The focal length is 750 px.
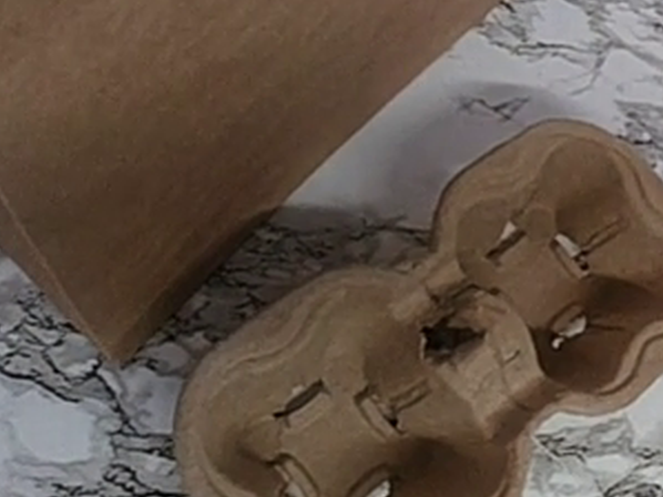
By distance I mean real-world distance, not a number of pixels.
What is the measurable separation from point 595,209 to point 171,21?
0.216 meters

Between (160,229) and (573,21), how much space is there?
0.252 m

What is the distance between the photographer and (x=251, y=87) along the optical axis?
18.6cm

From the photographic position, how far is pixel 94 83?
125 millimetres

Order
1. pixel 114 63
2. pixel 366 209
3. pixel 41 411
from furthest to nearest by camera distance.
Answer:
pixel 366 209, pixel 41 411, pixel 114 63

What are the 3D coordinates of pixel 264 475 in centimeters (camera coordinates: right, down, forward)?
(-2.4, 7.6, 24.7)

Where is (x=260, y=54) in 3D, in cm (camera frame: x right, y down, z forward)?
(-1.8, -4.6, 17.6)

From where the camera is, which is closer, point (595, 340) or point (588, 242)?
point (595, 340)

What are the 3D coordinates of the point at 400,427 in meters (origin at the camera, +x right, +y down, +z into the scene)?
(0.025, 0.066, 0.273)

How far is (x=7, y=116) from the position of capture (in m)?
0.110

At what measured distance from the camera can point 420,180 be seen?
0.311 metres

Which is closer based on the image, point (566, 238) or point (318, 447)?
point (318, 447)

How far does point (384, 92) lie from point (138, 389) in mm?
150

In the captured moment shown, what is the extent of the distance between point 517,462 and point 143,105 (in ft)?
0.548

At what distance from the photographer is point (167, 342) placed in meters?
0.272

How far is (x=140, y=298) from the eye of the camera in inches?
9.23

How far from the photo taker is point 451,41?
1.054 ft

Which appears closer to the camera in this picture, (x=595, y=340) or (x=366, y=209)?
(x=595, y=340)

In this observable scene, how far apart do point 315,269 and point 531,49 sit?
6.08 inches

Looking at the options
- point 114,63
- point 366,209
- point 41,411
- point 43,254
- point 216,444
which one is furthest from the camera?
point 366,209

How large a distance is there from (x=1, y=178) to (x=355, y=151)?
0.663ft

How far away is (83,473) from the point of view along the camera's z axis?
252 millimetres

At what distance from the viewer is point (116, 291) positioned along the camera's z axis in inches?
8.30
